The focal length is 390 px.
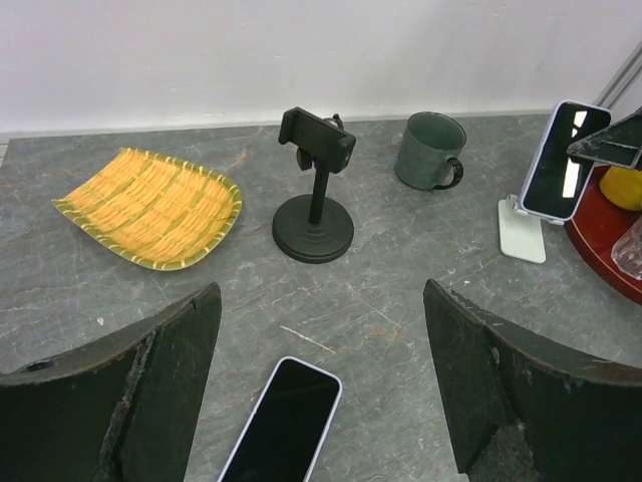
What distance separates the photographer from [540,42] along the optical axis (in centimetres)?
71.1

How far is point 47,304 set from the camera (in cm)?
43.7

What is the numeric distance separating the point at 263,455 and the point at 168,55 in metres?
0.546

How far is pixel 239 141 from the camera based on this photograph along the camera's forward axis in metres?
0.638

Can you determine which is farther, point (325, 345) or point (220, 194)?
point (220, 194)

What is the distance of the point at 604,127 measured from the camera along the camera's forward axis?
49.7 centimetres

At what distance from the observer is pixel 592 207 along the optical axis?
646 mm

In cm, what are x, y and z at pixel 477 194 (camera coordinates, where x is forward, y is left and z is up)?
(63.4, -24.4, 7.8)

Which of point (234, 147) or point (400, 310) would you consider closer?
point (400, 310)

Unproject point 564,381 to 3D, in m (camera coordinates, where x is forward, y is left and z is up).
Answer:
(0.063, -0.038, -0.022)

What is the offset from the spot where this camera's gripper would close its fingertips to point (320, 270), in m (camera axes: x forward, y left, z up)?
(0.360, 0.006, -0.018)

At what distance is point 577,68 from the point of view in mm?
779

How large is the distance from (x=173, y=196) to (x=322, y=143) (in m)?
0.258

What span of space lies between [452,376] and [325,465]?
0.317 m

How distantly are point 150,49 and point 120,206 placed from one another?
23.6cm

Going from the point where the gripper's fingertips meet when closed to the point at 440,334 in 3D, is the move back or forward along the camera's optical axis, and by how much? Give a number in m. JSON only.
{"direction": "back", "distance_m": 0.022}

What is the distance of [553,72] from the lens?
773 millimetres

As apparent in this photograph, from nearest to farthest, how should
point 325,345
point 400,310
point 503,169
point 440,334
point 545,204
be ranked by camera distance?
point 440,334 < point 325,345 < point 400,310 < point 545,204 < point 503,169

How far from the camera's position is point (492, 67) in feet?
2.391

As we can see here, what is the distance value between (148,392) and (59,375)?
2.4 cm

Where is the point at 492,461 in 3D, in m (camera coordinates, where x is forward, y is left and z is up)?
(0.090, -0.038, -0.050)

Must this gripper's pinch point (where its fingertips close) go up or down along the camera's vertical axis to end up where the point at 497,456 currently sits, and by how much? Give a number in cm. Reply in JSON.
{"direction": "down", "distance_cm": 2.9}

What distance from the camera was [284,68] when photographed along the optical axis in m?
0.633

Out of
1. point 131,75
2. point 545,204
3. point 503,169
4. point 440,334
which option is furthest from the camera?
point 503,169

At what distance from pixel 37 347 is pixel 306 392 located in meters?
0.286

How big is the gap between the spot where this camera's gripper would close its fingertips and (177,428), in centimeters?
6.7
